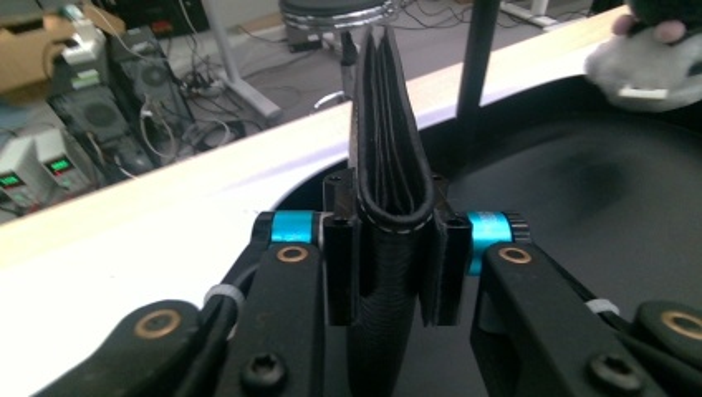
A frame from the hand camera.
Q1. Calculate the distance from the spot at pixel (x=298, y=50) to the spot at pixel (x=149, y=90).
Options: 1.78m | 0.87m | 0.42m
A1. 0.87m

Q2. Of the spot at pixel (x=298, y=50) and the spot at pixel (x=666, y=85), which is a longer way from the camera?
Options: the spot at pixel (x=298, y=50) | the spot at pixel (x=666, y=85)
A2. the spot at pixel (x=298, y=50)

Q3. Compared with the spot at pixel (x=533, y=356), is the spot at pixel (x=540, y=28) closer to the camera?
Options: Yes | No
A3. No

